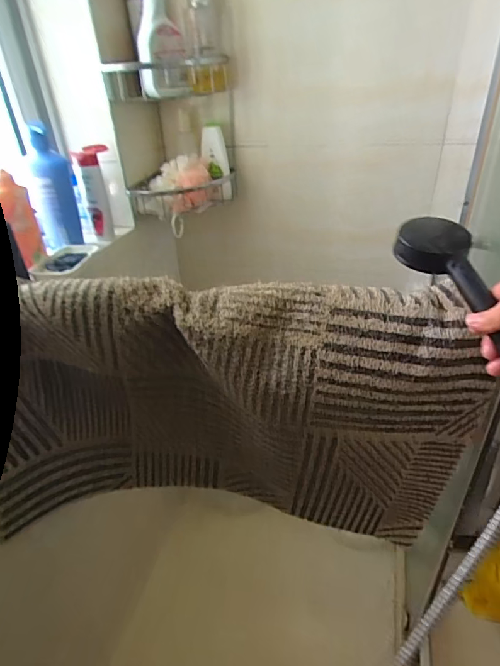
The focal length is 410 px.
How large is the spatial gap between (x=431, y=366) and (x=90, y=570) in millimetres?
1076

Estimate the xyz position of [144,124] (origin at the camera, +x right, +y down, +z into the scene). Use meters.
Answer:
(-0.238, -0.471, 0.926)

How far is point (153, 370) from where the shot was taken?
2.205 feet

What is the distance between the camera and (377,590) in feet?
3.640

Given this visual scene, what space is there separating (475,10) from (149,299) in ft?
2.771

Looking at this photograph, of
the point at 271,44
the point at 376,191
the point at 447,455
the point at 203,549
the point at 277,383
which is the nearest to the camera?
the point at 277,383

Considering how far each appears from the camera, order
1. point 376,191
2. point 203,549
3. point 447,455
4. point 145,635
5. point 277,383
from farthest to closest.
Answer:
1. point 203,549
2. point 145,635
3. point 376,191
4. point 447,455
5. point 277,383

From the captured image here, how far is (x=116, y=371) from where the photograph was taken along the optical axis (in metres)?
0.664

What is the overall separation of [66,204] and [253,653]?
3.852 feet

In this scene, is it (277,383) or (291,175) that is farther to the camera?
(291,175)

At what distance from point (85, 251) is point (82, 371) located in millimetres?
271

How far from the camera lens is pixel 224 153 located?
0.984 metres

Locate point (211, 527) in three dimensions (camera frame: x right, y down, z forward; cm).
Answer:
(-11.5, 58.9, 125.1)

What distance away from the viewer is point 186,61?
0.816 metres

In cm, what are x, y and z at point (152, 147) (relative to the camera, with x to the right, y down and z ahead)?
(-23.4, -44.8, 99.1)

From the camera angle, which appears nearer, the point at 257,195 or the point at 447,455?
the point at 447,455

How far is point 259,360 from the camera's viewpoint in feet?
1.903

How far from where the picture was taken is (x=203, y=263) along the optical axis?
1.090 metres

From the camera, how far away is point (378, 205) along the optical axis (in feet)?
3.203

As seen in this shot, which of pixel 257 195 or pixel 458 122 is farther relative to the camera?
pixel 257 195

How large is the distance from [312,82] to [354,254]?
39.6 cm

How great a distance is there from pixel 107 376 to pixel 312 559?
87.9 cm

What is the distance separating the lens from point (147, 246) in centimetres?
102.2
